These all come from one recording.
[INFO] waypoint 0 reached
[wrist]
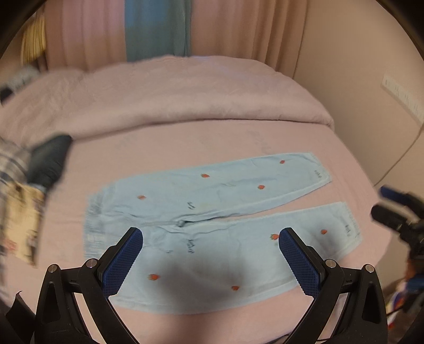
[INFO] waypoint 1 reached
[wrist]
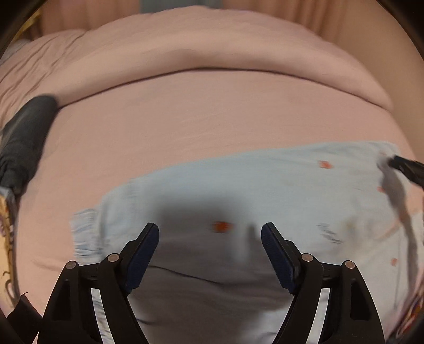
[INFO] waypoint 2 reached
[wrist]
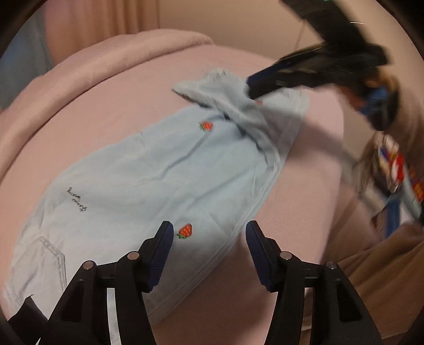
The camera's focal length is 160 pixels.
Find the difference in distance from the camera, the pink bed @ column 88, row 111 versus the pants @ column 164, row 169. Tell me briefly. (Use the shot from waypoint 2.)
Around 76 mm deeper.
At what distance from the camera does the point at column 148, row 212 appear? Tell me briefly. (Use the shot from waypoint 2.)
It's 147 mm away.
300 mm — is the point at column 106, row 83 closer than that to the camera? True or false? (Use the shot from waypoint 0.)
false
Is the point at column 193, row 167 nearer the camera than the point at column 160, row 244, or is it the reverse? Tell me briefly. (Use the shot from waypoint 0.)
Going with the point at column 160, row 244.
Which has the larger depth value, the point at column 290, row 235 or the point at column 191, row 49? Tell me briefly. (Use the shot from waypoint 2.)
I think the point at column 191, row 49.
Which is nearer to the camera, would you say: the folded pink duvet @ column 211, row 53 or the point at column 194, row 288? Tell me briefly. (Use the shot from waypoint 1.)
That's the point at column 194, row 288.
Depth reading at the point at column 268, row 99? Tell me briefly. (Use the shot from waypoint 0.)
567 mm, roughly.
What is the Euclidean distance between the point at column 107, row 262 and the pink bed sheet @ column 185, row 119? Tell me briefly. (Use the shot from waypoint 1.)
My estimate is 211 mm.
